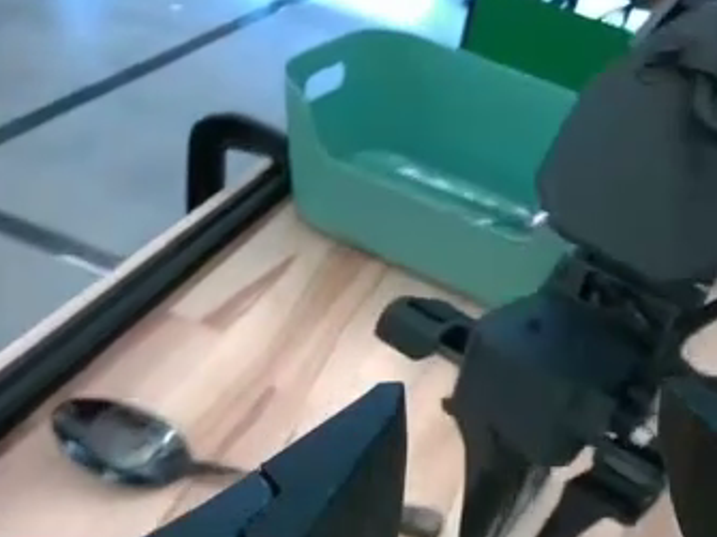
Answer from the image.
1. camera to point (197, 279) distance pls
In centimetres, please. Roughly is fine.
50 centimetres
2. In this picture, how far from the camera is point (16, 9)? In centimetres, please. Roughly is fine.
296 centimetres
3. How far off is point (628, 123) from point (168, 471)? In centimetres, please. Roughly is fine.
29 centimetres
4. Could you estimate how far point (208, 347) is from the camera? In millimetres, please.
455 millimetres
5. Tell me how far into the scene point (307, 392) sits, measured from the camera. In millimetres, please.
434 millimetres
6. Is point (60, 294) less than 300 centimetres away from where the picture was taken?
Yep
